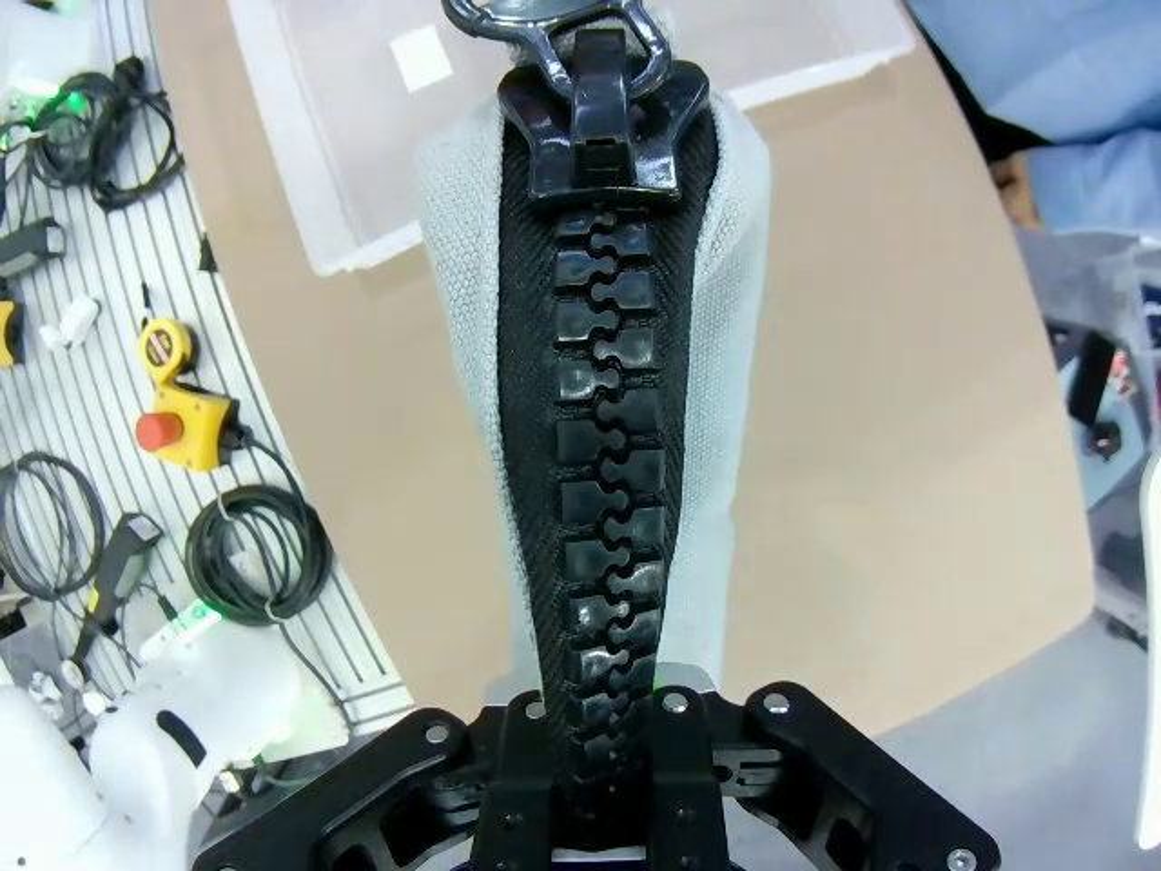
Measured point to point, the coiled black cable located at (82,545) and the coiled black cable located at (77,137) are 51 cm apart.
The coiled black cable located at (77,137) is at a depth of 56 cm.
